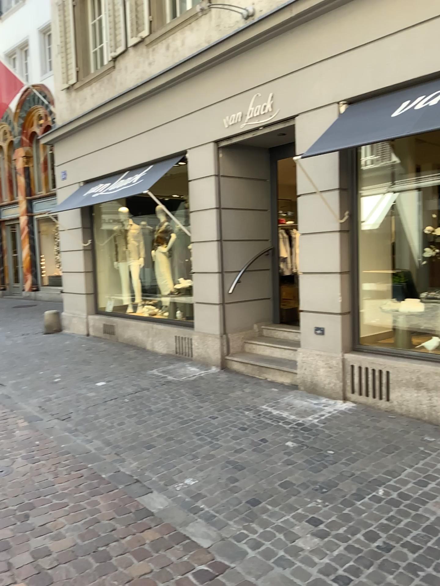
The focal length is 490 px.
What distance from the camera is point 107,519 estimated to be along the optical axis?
2891 millimetres

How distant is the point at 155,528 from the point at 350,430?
1952mm

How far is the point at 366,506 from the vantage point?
2.95 metres

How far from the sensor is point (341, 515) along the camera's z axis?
287cm

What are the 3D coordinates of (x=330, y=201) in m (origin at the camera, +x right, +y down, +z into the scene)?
(1.06, -0.88, 4.78)

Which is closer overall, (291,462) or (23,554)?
(23,554)

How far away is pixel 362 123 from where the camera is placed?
13.7ft

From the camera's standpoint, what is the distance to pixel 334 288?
4.84m

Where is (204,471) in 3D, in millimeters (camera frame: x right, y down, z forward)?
(-122, 1295, 3520)

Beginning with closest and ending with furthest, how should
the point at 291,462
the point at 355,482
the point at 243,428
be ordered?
the point at 355,482
the point at 291,462
the point at 243,428

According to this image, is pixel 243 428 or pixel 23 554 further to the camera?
pixel 243 428

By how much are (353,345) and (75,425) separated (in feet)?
9.02

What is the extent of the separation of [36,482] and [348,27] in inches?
182

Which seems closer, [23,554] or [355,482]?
[23,554]

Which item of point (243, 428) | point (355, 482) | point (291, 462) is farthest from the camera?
point (243, 428)

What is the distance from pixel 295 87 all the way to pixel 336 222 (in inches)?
55.3

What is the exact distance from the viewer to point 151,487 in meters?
3.30

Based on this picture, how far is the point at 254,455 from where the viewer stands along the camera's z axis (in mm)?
3725

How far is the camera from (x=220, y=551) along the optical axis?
2.59 meters

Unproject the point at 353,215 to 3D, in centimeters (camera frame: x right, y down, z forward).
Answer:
(130, -75, 484)

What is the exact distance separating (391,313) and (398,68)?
7.21 feet

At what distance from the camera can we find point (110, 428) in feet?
14.4

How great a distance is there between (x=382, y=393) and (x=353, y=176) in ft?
6.92
